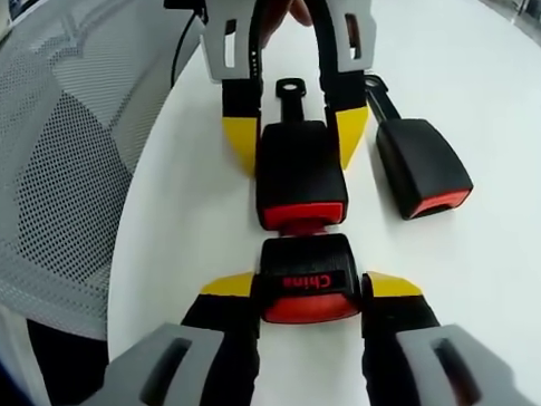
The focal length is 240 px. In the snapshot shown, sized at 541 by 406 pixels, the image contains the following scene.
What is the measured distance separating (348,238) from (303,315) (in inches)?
2.40

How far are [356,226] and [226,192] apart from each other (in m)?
0.09

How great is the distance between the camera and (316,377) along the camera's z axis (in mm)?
105

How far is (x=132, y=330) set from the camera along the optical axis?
0.408 ft

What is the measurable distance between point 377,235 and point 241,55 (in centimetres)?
13.4

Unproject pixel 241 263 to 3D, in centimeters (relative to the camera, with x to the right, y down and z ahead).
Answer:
(-1.8, 3.8, 14.2)

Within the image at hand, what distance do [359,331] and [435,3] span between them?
69.5 cm

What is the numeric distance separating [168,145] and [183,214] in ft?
0.24

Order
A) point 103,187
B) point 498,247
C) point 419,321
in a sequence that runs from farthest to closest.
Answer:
point 103,187 > point 498,247 > point 419,321

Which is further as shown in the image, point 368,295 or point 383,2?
point 383,2

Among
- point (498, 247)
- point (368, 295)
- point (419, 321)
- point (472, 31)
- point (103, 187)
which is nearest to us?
point (419, 321)

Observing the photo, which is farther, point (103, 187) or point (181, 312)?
point (103, 187)

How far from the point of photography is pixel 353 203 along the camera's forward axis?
15.3 cm

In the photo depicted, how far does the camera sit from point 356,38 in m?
0.10

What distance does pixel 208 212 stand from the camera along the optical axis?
0.530 feet

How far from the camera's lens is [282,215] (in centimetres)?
13.0

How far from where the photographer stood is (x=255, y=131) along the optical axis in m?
0.14

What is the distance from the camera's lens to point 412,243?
134 mm

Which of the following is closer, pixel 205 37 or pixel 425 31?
pixel 205 37

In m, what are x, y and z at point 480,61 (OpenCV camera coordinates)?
(0.357, -0.236, 0.228)

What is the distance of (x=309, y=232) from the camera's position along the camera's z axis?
0.13m

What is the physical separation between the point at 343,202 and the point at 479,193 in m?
0.14

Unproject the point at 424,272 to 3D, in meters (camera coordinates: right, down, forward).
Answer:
(0.096, 0.048, 0.124)
